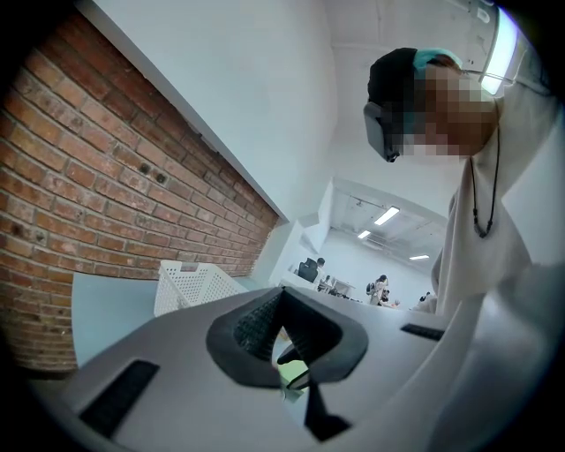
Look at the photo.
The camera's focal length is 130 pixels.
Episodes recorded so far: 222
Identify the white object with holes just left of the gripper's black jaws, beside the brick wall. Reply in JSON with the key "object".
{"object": "white plastic basket"}
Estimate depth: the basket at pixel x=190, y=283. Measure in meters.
About 0.46 metres
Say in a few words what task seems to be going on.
Handling something with a gripper
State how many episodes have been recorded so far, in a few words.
222 episodes
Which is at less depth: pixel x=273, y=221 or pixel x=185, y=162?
Pixel x=185, y=162
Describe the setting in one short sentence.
It is an indoor room with white walls, a brick wall on the left and bright ceiling lights.
